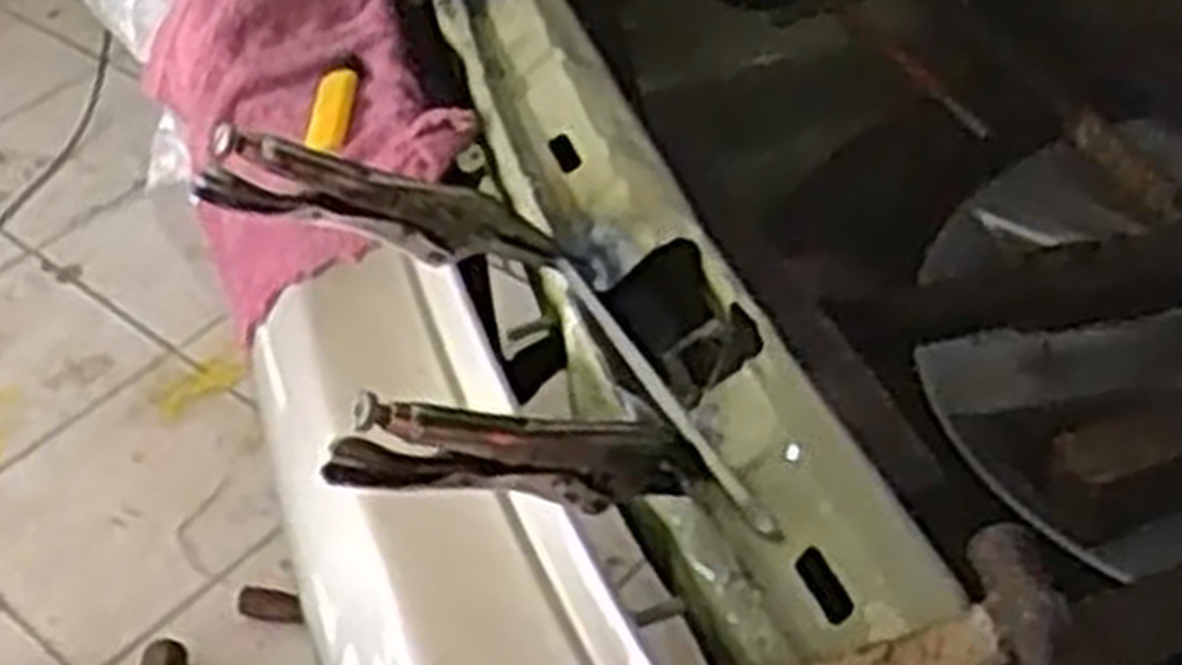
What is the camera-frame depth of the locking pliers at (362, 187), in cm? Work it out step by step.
Edge pixels: (210, 163), (578, 258)
Physical size across the view ≈ 14.7 cm
Size in the image = √((578 - 210)² + (258 - 163)²) = 380 px
Focal length ≈ 1580 px
Depth = focal length · physical size / size in the image = 1580 · 14.7 / 380 = 61.1 cm
